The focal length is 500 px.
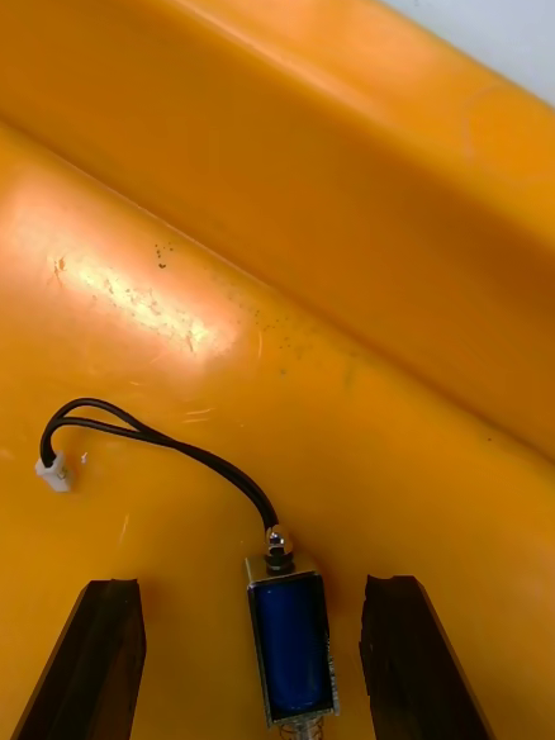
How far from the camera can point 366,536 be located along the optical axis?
0.386 ft

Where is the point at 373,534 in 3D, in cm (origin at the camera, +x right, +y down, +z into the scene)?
(2.2, 3.8, 11.8)

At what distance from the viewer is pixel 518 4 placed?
0.450 feet

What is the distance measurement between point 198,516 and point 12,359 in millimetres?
57

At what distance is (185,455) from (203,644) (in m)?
0.04

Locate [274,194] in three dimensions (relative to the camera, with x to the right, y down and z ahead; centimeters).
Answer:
(-0.1, -2.9, 8.1)

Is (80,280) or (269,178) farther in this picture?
(80,280)

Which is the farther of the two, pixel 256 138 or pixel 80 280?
pixel 80 280

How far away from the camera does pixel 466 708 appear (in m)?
0.07

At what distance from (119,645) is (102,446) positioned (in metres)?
0.04

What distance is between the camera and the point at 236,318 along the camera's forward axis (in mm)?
119

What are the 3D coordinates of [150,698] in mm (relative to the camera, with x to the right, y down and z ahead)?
(-28, 73, 109)

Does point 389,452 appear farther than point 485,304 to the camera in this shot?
Yes

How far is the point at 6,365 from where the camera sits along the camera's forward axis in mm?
113

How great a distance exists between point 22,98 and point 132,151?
0.098 feet

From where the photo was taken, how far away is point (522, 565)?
12.1 cm

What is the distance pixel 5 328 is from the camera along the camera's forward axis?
0.372 feet

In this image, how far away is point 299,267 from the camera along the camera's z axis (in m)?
0.10

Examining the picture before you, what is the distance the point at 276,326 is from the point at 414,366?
3.4cm

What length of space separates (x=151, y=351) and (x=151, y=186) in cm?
3.7

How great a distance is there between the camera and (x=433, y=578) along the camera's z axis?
11.8cm
